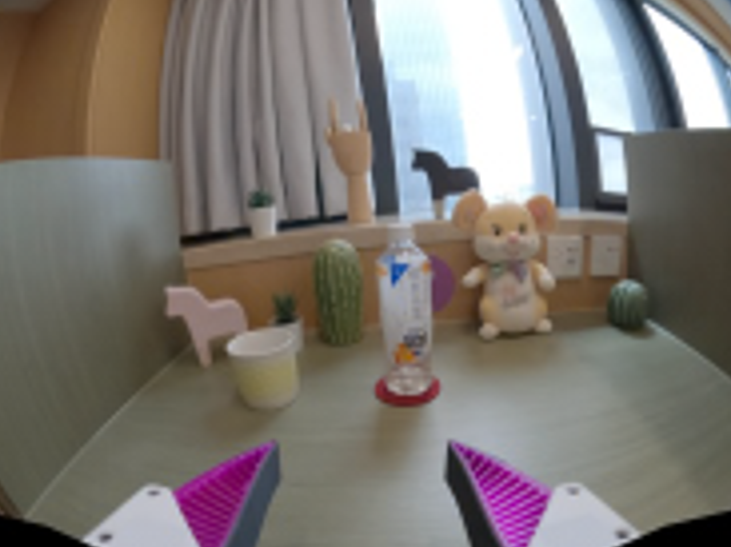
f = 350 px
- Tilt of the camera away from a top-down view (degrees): 78 degrees
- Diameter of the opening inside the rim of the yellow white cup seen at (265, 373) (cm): 8.6 cm
